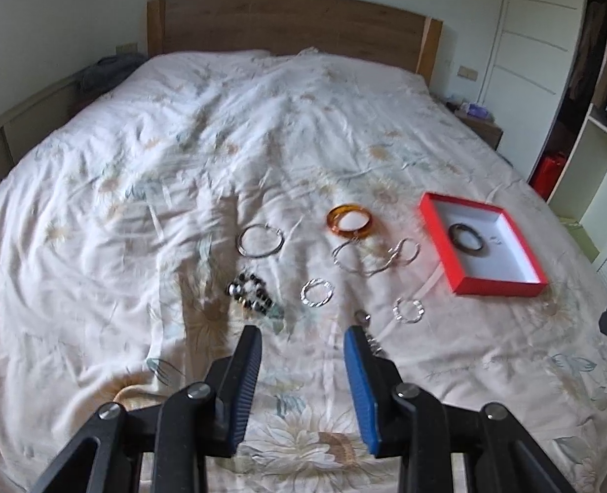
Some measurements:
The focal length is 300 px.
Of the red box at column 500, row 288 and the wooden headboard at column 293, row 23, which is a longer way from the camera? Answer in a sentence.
From the camera's viewpoint, the farther of the red box at column 500, row 288 and the wooden headboard at column 293, row 23 is the wooden headboard.
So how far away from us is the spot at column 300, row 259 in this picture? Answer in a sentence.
Looking through the camera, the spot at column 300, row 259 is about 431 mm away.
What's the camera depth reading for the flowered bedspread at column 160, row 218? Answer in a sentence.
The camera sees the flowered bedspread at column 160, row 218 at a depth of 439 mm.
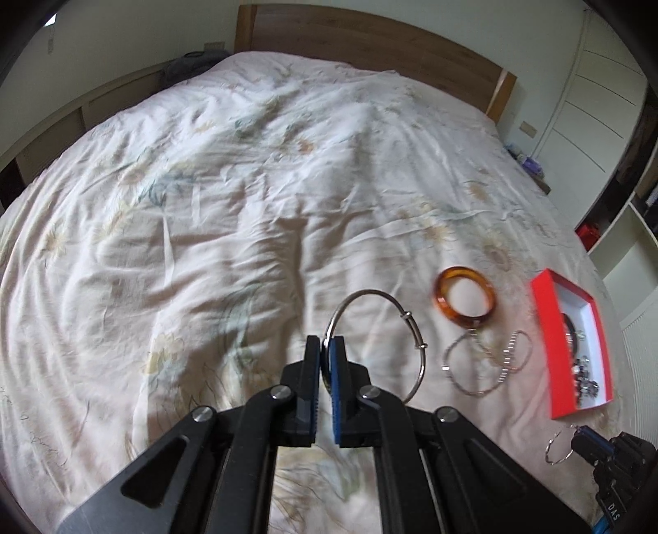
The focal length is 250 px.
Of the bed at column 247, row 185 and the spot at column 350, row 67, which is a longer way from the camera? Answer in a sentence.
From the camera's viewpoint, the farther of the bed at column 247, row 185 and the spot at column 350, row 67 is the spot at column 350, row 67.
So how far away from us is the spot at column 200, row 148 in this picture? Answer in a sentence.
Looking through the camera, the spot at column 200, row 148 is about 303 mm away.
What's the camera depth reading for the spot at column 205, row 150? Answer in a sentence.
The camera sees the spot at column 205, row 150 at a depth of 304 mm.
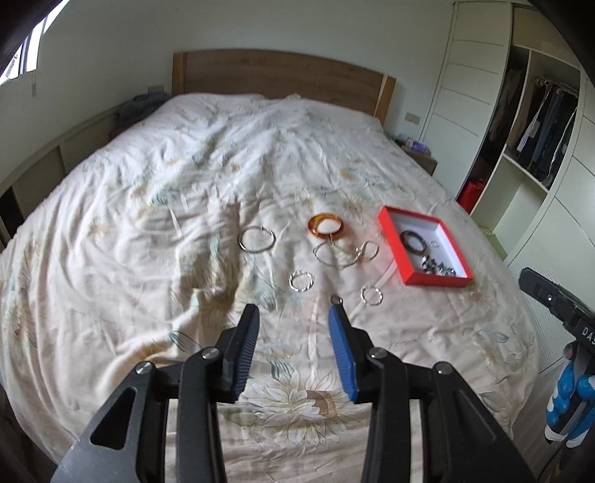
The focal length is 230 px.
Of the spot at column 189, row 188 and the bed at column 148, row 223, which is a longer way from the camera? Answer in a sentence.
From the camera's viewpoint, the farther of the spot at column 189, row 188 and the bed at column 148, row 223 is the spot at column 189, row 188.
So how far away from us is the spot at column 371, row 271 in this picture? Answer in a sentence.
Looking through the camera, the spot at column 371, row 271 is about 423 mm away.
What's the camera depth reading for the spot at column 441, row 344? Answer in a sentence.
The camera sees the spot at column 441, row 344 at a depth of 309 mm.
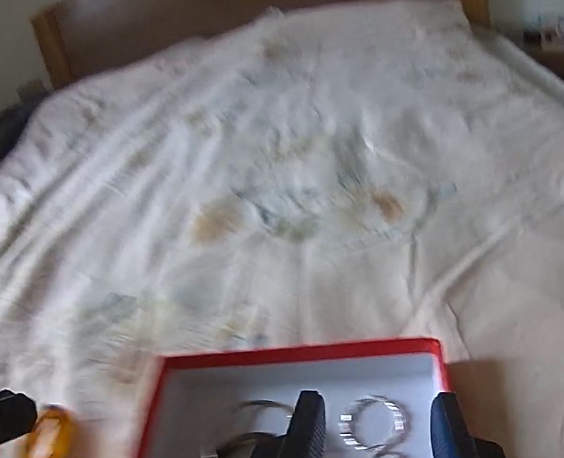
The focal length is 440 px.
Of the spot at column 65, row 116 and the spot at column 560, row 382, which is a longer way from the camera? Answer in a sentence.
From the camera's viewpoint, the farther of the spot at column 65, row 116 and the spot at column 560, row 382 is the spot at column 65, row 116.
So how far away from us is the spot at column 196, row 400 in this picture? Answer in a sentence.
Looking through the camera, the spot at column 196, row 400 is about 313 mm away.
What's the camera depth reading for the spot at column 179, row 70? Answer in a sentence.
The camera sees the spot at column 179, row 70 at a depth of 1261 mm.
